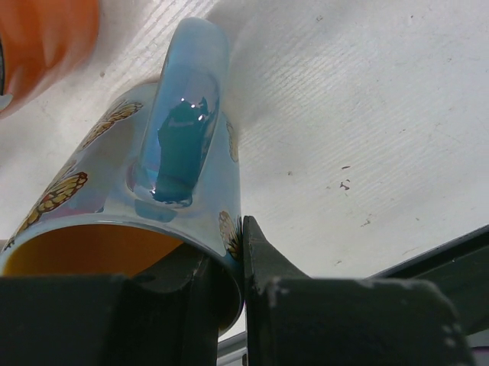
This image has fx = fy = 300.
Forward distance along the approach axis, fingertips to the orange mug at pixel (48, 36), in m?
Looks like 0.031m.
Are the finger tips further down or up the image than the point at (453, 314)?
The finger tips are further up in the image.
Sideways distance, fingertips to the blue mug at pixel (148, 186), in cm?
Maybe 2.2cm left.
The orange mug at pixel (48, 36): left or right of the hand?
For the orange mug at pixel (48, 36), it's left.
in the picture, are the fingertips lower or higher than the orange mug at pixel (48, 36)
In the picture, the fingertips appear lower than the orange mug at pixel (48, 36).
